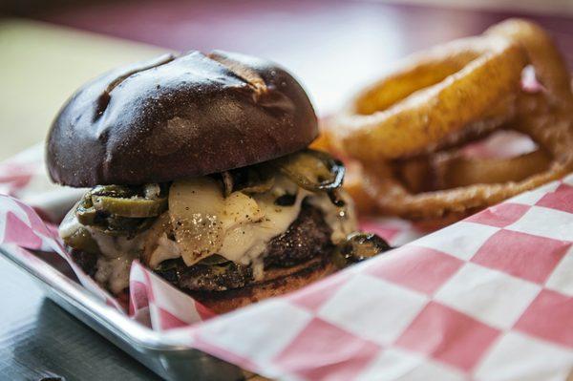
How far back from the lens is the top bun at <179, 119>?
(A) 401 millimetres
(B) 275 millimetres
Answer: A
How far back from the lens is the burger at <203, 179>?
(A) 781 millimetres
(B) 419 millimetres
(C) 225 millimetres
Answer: B
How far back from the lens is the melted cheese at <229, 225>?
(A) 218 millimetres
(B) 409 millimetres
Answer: B
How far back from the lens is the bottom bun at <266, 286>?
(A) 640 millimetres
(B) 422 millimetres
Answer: B
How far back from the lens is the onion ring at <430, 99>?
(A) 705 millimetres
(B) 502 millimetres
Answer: B
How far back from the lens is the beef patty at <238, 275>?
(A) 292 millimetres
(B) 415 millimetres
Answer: B
